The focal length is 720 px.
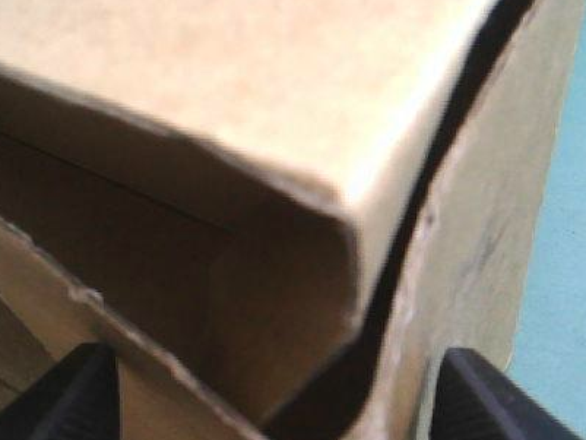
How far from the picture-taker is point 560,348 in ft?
0.877

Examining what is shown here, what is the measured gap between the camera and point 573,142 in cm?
31.4

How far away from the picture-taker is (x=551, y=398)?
259 millimetres

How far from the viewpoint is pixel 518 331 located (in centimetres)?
27.3

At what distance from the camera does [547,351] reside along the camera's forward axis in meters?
0.267

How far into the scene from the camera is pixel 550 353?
267 mm

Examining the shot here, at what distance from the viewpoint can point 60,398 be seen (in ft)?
0.316

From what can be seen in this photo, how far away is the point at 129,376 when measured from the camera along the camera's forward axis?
0.126 metres
